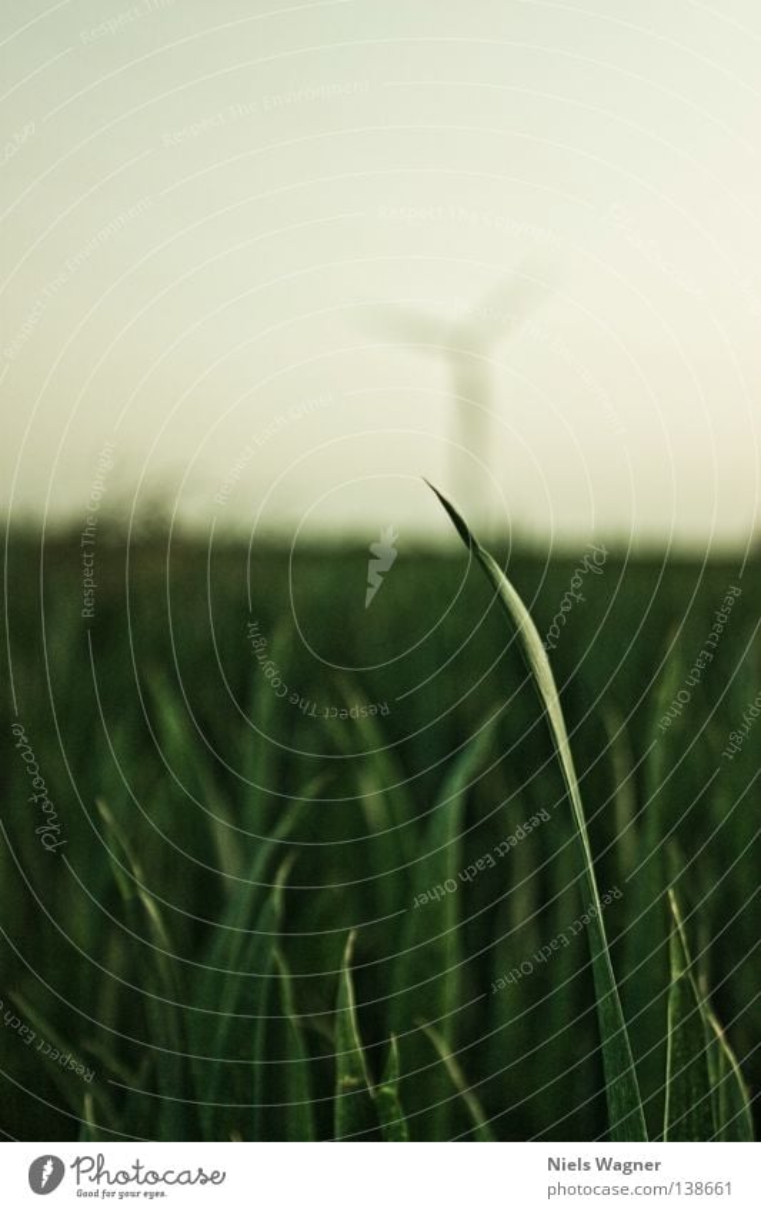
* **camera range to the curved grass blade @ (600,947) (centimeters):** 42.6
